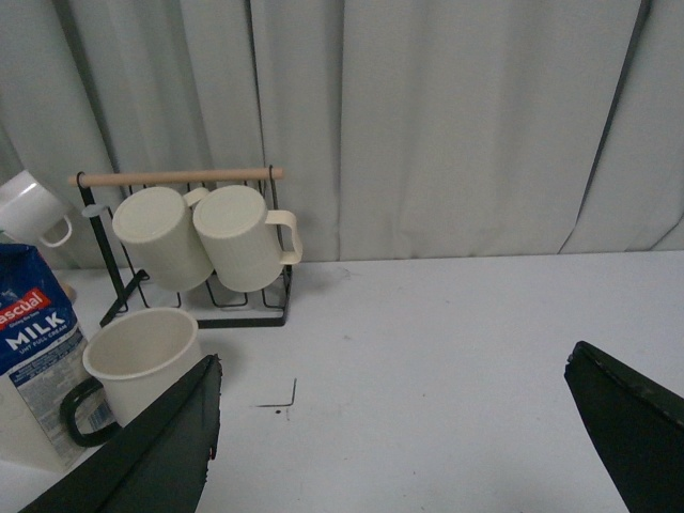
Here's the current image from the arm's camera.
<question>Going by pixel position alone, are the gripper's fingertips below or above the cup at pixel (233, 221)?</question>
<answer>Below.</answer>
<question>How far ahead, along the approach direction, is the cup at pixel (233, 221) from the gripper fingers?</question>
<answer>0.320 metres.</answer>
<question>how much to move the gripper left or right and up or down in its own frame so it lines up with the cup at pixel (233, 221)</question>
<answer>Left 0.120 metres / down 0.113 metres.</answer>
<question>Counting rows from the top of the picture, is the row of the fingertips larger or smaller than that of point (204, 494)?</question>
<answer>Smaller.</answer>
